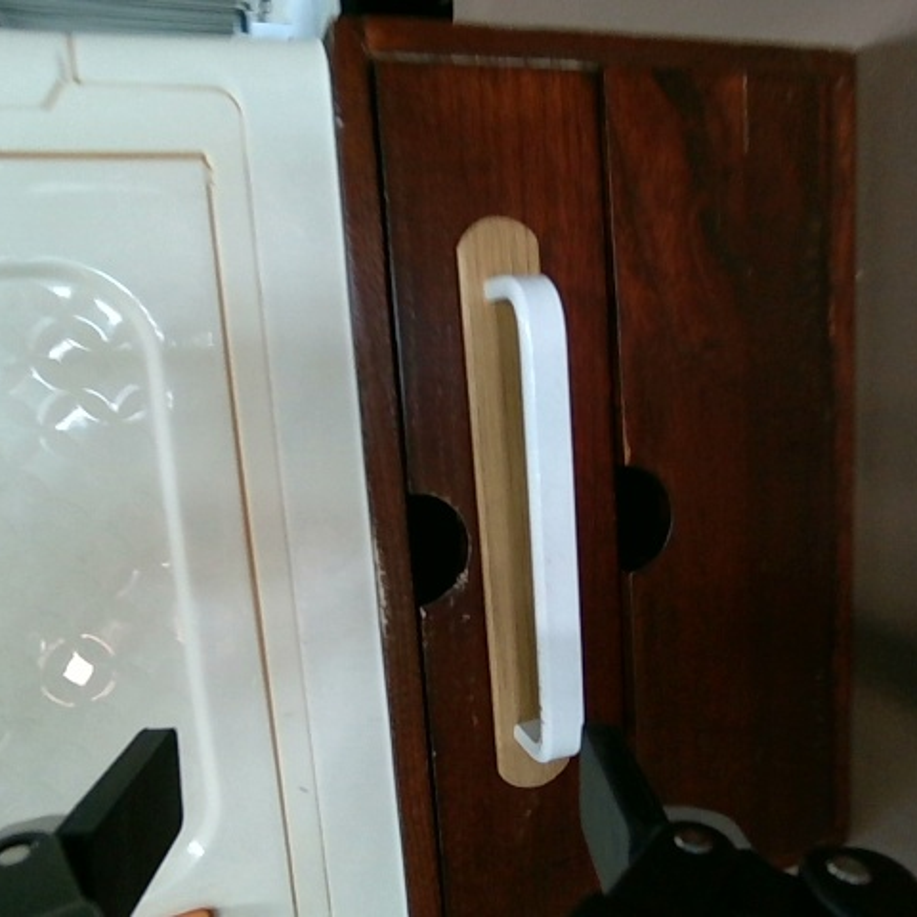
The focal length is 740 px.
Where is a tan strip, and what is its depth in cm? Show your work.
Pixel: (484, 518)
Endpoints: (495, 216), (538, 786)
Size in the image = sqrt((538 - 495)^2 + (786 - 216)^2) = 572 px
Actual size: about 21.3 cm
Distance from the camera = focal length * actual size / size in the image = 740 * 21.3 / 572 = 27.6 cm
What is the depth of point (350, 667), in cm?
26.0
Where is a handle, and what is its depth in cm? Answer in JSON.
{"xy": [547, 518], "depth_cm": 23.9}
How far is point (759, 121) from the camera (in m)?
0.27
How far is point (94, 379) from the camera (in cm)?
22.2
